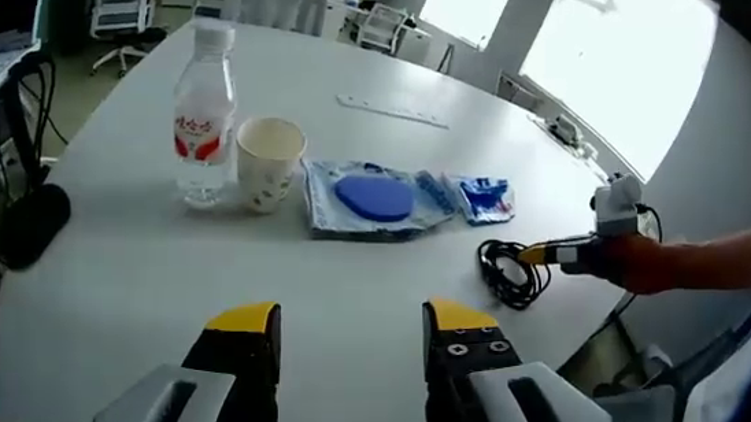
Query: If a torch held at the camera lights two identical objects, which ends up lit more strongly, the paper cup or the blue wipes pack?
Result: the paper cup
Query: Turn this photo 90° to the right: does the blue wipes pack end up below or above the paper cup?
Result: below
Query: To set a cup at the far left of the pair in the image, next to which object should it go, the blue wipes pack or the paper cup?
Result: the paper cup
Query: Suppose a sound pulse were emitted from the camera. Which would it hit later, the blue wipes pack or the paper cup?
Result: the blue wipes pack
